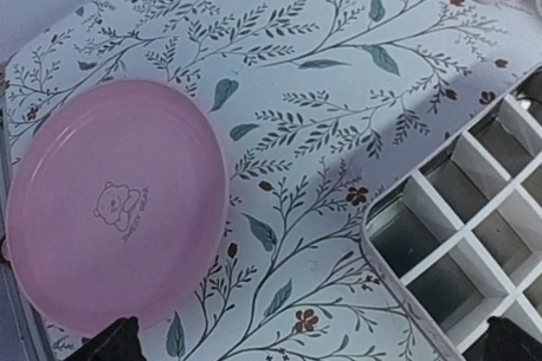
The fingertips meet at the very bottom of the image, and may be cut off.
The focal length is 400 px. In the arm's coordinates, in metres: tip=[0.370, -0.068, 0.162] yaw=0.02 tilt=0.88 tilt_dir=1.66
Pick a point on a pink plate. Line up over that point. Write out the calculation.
Pink plate: pixel (118, 192)
Where the gripper would land: (336, 328)
Gap right in the image ≈ -0.164 m
Gap up in the image ≈ 0.092 m
Image right, in the arm's axes = (cos(yaw), sin(yaw)) = (cos(0.02), sin(0.02)) = (1.000, 0.020)
Image up, in the arm's axes = (-sin(yaw), cos(yaw)) = (-0.020, 1.000)
Move = gap right × image right + gap up × image up = -0.164 × (1.000, 0.020) + 0.092 × (-0.020, 1.000) = (-0.166, 0.089) m
Target = tip + move = (0.370, -0.068) + (-0.166, 0.089) = (0.204, 0.021) m
Distance to move = √((-0.166)² + 0.089²) = 0.188 m
Lined up before the move (within 0.02 m)? 0.188 ≥ 0.02, so no
